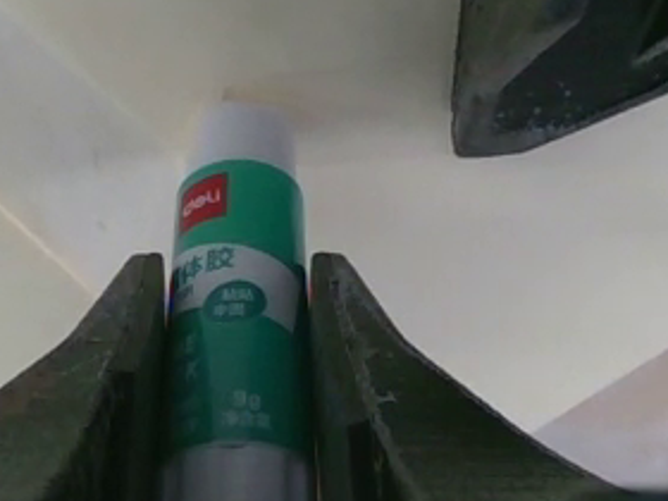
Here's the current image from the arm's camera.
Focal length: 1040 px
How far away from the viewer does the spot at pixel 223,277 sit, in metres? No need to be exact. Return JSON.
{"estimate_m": 0.14}
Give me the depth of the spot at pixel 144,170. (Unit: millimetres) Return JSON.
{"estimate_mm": 173}
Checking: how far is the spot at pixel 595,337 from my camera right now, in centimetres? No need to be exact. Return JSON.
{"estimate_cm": 22}
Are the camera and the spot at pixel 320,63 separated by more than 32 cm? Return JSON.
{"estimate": false}
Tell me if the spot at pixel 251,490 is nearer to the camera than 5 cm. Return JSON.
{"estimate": false}
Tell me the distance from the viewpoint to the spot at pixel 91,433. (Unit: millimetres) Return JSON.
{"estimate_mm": 86}
